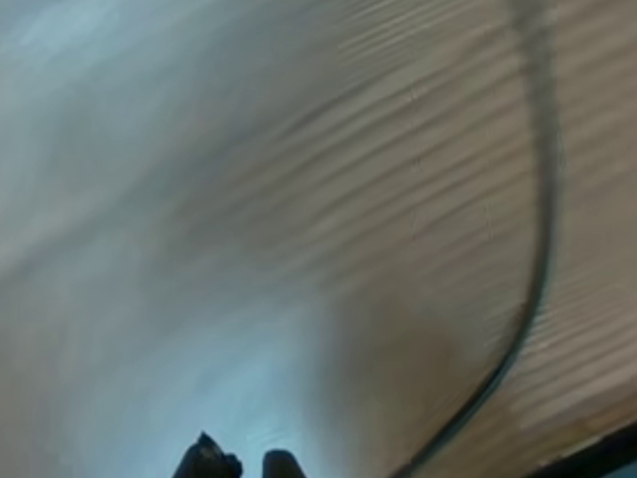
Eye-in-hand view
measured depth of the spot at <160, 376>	12.5 inches
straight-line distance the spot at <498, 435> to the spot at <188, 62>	8.8 inches
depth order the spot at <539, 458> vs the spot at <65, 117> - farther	the spot at <539, 458>
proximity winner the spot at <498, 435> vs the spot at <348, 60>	the spot at <348, 60>
